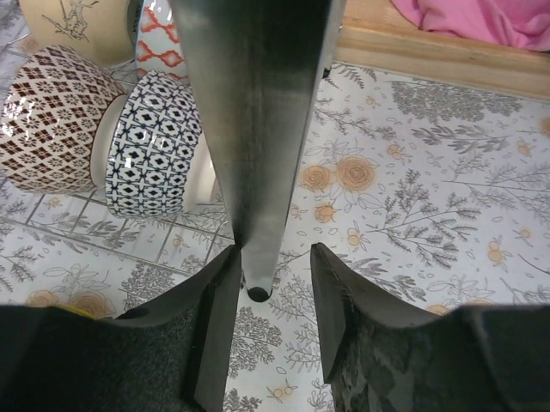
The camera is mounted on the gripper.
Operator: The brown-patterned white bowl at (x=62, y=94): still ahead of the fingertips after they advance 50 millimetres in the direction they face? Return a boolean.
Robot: true
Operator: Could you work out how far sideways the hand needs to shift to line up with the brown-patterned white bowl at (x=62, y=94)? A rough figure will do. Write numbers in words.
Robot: left: one hundred thirty-nine millimetres
